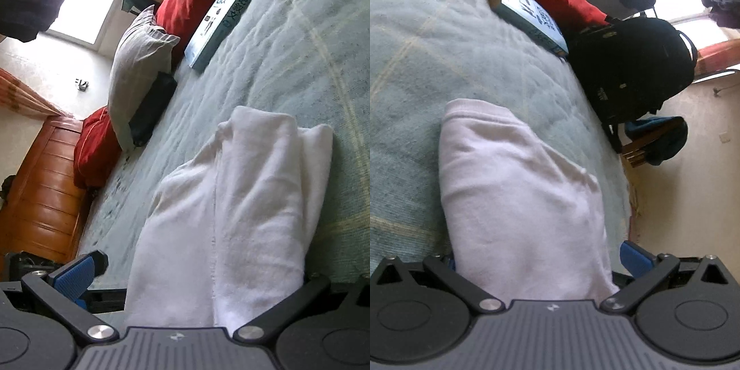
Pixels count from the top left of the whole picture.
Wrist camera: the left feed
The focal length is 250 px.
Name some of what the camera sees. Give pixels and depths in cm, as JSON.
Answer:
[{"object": "book", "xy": [223, 16], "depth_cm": 40.7}]

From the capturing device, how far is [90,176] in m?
1.251

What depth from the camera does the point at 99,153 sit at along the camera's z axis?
1.120m

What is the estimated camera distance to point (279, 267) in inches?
3.65

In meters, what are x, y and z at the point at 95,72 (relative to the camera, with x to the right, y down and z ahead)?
(-0.907, -1.160, 2.323)

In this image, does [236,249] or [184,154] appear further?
[184,154]

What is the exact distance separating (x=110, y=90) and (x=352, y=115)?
2.844 feet

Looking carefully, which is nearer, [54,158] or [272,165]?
[272,165]

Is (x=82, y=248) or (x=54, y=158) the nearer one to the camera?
(x=82, y=248)

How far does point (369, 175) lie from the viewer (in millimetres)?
107

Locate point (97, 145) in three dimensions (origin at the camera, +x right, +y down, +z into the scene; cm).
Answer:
(-39.5, -18.1, 110.7)

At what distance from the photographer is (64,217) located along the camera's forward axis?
4.655 ft

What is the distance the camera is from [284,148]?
116mm

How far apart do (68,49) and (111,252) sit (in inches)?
102.66

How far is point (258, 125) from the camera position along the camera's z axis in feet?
0.441

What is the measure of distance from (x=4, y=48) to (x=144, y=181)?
256.3 cm

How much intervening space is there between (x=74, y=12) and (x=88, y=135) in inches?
73.35

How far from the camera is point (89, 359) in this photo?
1.72 inches
